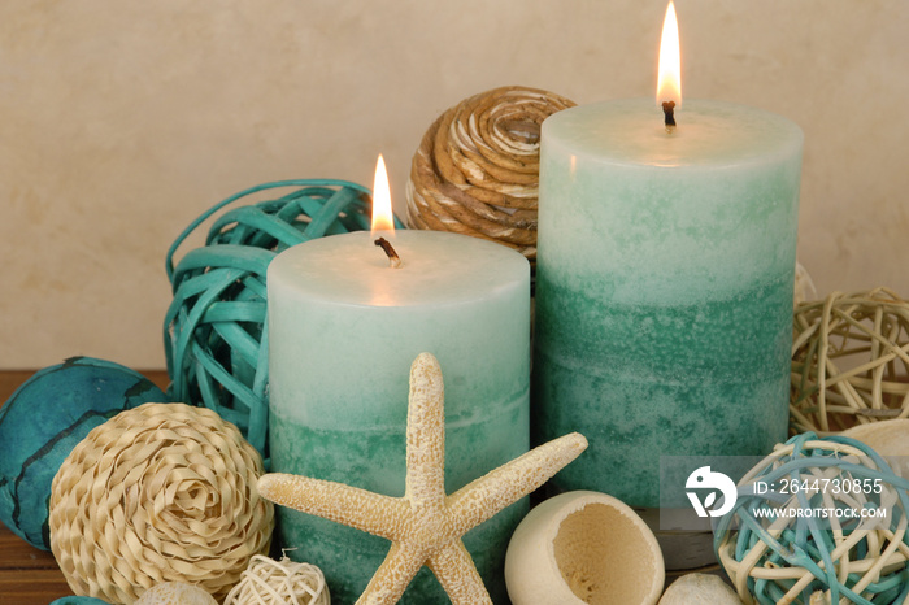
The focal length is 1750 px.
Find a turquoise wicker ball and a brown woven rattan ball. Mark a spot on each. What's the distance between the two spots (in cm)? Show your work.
Turquoise wicker ball: pixel (239, 292), depth ≈ 53.4 cm
Brown woven rattan ball: pixel (483, 168), depth ≈ 52.7 cm
Gap across the image ≈ 8.3 cm
Depth gap = 53.4 − 52.7 = 0.7 cm
Distance = √(gap across the image² + depth gap²) = √(8.3² + 0.7²) = 8.3 cm
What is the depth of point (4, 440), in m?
0.52
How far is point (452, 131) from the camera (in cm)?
53.9
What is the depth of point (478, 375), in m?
0.47
